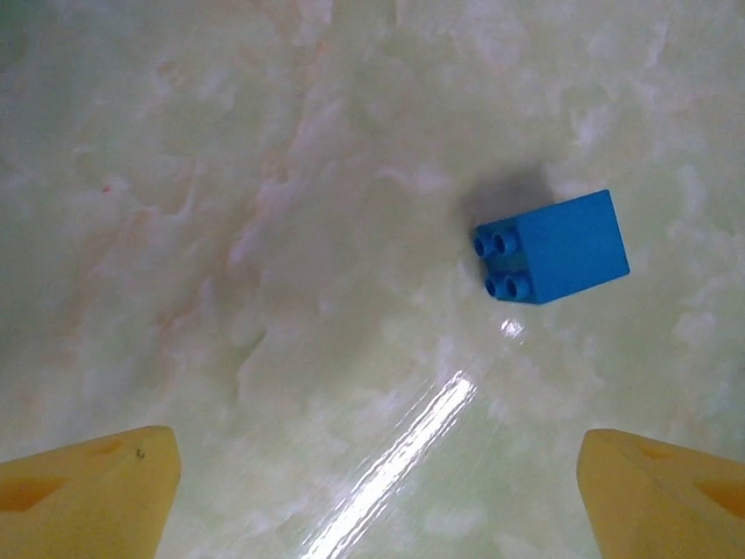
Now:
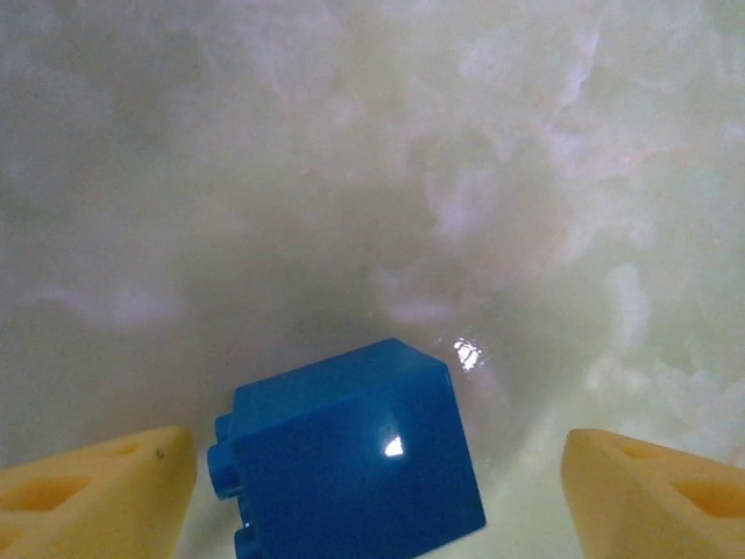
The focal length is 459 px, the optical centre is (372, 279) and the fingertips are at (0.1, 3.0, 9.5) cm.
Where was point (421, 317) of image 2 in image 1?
[572, 190]
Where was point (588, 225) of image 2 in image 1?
[665, 138]
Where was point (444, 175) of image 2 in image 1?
[580, 110]
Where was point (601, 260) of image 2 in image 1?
[673, 159]
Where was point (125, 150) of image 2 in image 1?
[419, 97]
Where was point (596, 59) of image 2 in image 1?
[666, 39]
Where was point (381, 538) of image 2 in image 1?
[582, 273]
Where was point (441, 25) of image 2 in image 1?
[576, 23]
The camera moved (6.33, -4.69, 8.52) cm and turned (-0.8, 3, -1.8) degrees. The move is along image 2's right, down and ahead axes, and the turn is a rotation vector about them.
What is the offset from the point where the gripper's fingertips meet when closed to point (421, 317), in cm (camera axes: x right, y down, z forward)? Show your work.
Match in image 1: (572, 190)
Lens distortion: small
With the camera's turn undone = (572, 190) rotated by (0.8, -3, 1.8) degrees = (547, 191)
Parallax in x = 547 − 421 = 126 px
Pixels from centre = 547 − 372 = 175 px
Depth = (focal length × move right − pixels from centre × move ahead) / parallax = (459 × 6.33 − 175 × 8.52) / 126 = (2905.47 − 1491) / 126 = 1414.47 / 126 = 11.2 cm
Right of the camera = (x − centre x) × depth / focal length = (421 − 372) × 11.2 / 459 = 1.2 cm
Down from the camera = (y − centre y) × depth / focal length = (317 − 279) × 11.2 / 459 = 0.9 cm
From the fingertips = (right, down, depth) − fingertips = (1.2, 0.9, 11.2) − (0.1, 3.0, 9.5) = (1.1, -2.1, 1.7) cm
Between the fingers? no
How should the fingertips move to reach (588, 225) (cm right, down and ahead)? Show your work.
Match in image 1: (665, 138)
Lens distortion: small
With the camera's turn undone = (665, 138) rotated by (0.8, -3, 1.8) degrees = (638, 144)
Parallax in y = 144 − 225 = -81 px
Pixels from centre = 144 − 279 = -135 px
Depth = (focal length × move down − pixels from centre × move ahead) / parallax = (459 × (-4.69) − (-135) × 8.52) / (-81) = (-2152.71 − (-1150.2)) / (-81) = -1002.51 / (-81) = 12.4 cm
Right of the camera = (x − centre x) × depth / focal length = (588 − 372) × 12.4 / 459 = 5.8 cm
Down from the camera = (y − centre y) × depth / focal length = (225 − 279) × 12.4 / 459 = -1.5 cm
From the fingertips = (right, down, depth) − fingertips = (5.8, -1.5, 12.4) − (0.1, 3.0, 9.5) = (5.7, -4.5, 2.9) cm
Between the fingers? no
